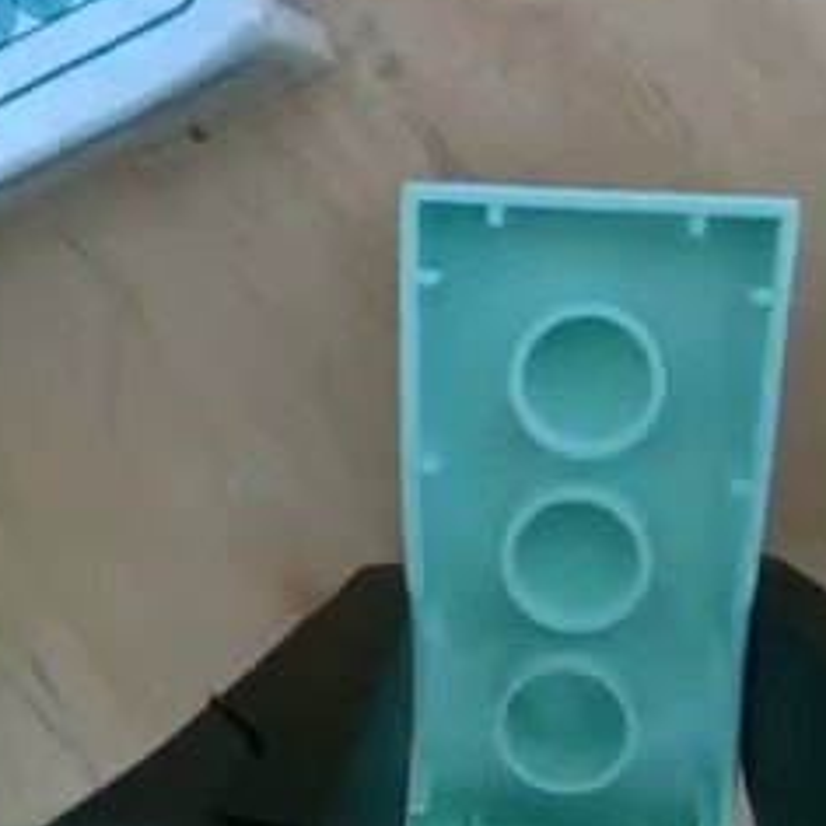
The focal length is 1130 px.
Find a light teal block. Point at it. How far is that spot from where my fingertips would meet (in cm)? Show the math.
Where the fingertips would meet: at (566, 608), depth ≈ 10.9 cm
Light teal block: at (596, 299), depth ≈ 9.4 cm
Ahead = object depth − fingertip depth = 9.4 − 10.9 = -1.5 cm
Right of the fingertips ≈ 0.1 cm
Down from the fingertips ≈ -2.8 cm
Total distance = √(ahead² + right² + down²) = √((-1.5)² + 0.1² + (-2.8)²) = 3.2 cm
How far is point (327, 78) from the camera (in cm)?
10.2
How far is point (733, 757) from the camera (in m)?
0.098
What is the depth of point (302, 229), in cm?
10.5
